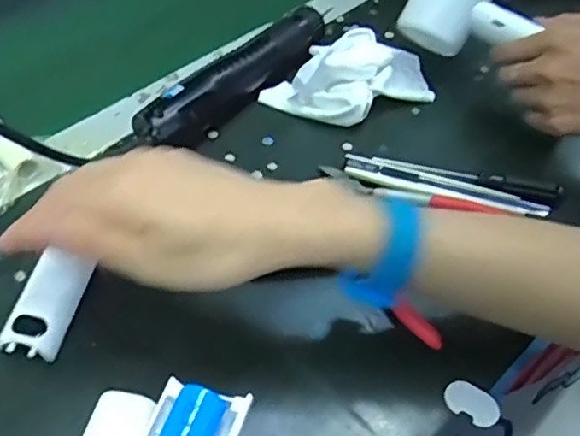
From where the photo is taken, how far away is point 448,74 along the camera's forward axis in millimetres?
530

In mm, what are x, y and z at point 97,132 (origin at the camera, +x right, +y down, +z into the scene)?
(-149, -66, 463)

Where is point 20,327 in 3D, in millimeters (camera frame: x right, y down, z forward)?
(-153, 62, 334)

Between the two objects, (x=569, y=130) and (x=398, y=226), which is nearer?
(x=398, y=226)

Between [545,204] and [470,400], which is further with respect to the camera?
[545,204]

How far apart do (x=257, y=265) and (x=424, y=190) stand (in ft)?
0.62

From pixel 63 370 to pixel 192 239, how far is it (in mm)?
128

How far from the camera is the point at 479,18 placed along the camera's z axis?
482 millimetres

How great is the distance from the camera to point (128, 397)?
306 millimetres

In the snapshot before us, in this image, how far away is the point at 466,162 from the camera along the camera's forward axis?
0.51m

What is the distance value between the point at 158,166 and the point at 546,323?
0.21 metres

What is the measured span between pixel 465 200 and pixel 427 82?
137 mm

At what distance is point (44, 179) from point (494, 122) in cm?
37.2

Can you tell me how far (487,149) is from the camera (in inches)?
20.66

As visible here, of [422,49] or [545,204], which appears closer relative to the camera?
[545,204]

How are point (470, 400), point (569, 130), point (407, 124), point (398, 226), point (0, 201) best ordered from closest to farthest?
point (398, 226) < point (470, 400) < point (0, 201) < point (569, 130) < point (407, 124)

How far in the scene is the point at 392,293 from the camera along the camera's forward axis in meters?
0.31

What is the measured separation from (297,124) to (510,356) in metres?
0.23

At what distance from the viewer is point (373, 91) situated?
47.9 centimetres

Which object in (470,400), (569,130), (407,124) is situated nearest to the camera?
(470,400)

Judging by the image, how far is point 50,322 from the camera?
0.34 metres

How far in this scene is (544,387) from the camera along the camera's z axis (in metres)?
0.60

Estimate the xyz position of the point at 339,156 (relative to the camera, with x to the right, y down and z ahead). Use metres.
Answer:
(0.037, -0.046, 0.458)
